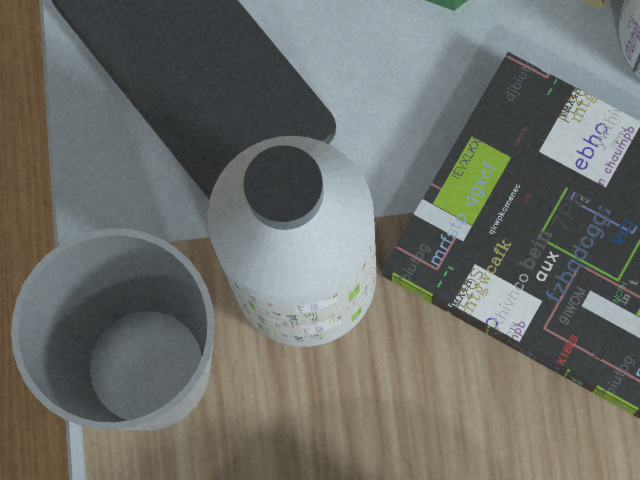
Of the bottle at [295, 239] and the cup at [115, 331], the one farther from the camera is the cup.
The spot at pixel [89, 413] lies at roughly 779 mm from the camera.
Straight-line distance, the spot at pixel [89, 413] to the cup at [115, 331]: 75 mm.
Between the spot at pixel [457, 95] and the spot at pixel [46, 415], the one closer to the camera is the spot at pixel [457, 95].
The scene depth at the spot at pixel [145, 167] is 869 mm.
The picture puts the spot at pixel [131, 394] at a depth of 840 mm.
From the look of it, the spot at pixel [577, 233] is 835 mm from the camera.
